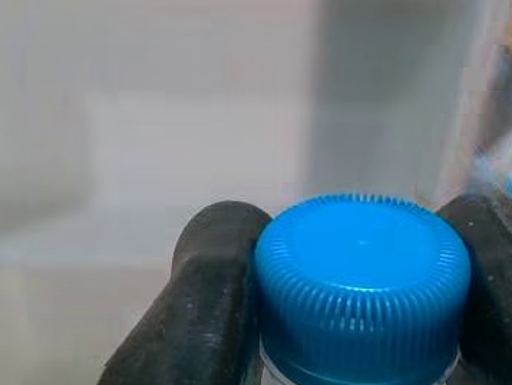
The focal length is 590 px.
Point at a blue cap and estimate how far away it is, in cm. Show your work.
Position in the image: (364, 276)
Edge pixels: (263, 299), (463, 299)
Span in pixels = 463 - 263 = 200 px
True span ≈ 2.5 cm
Depth = focal length · true span / span in pixels = 590 · 2.5 / 200 = 7.4 cm
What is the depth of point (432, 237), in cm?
7.9
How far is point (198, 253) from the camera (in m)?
0.073
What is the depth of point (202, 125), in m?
0.436
